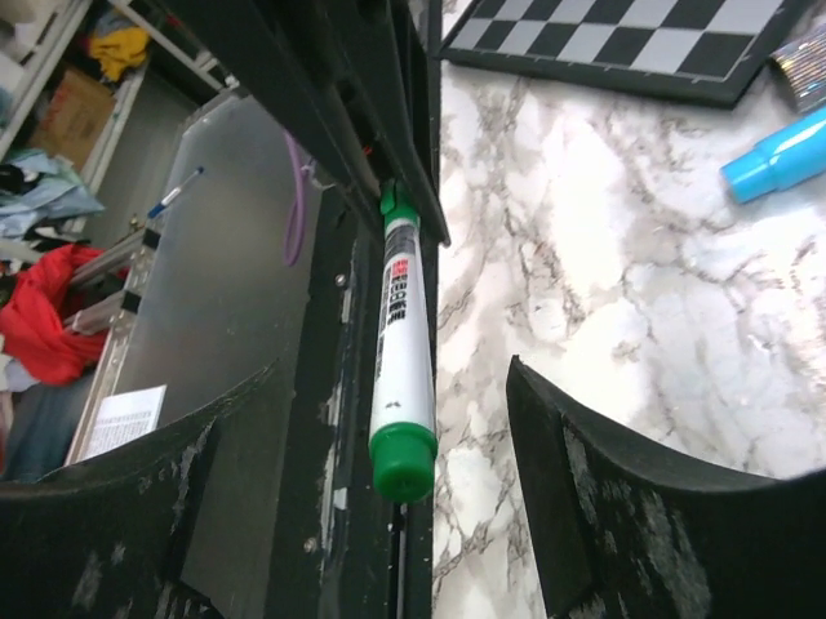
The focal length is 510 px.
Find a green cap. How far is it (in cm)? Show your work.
Position in the image: (403, 448)
Opposite edges: (403, 422), (403, 502)
Size in pixels = 502 - 422 = 80 px
Actual size ≈ 1.2 cm
Depth = focal length × actual size / size in pixels = 510 × 1.2 / 80 = 7.7 cm
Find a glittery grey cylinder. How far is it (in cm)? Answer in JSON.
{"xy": [802, 58], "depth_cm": 28.3}
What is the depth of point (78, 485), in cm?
7.0
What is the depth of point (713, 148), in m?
0.33
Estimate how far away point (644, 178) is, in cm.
35.2
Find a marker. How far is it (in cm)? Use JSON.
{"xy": [403, 422], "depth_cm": 7.6}
